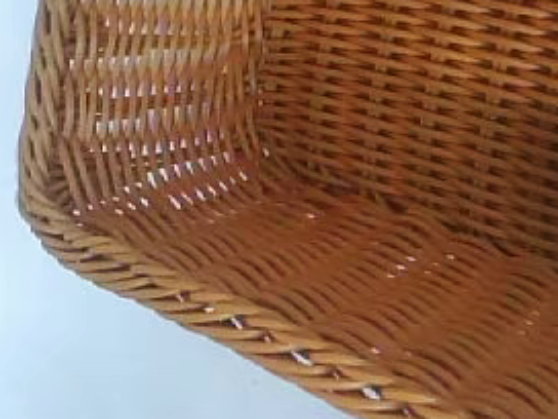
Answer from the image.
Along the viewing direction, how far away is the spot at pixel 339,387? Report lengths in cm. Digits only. 26.6
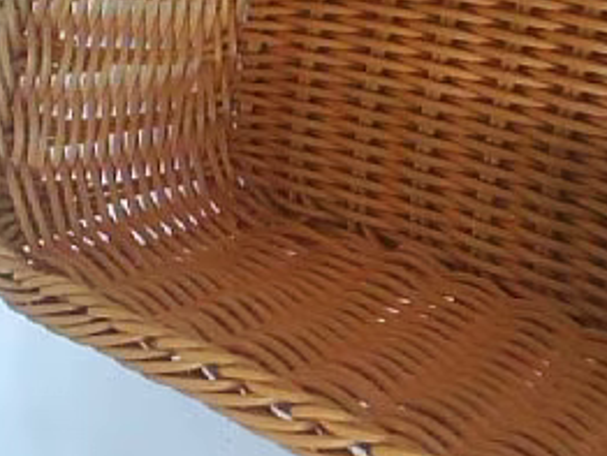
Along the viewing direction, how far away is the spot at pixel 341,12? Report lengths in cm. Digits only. 36.2
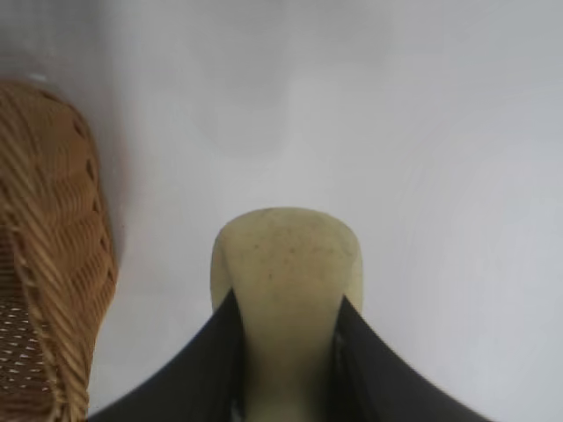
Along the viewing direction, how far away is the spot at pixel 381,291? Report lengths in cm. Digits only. 24.4
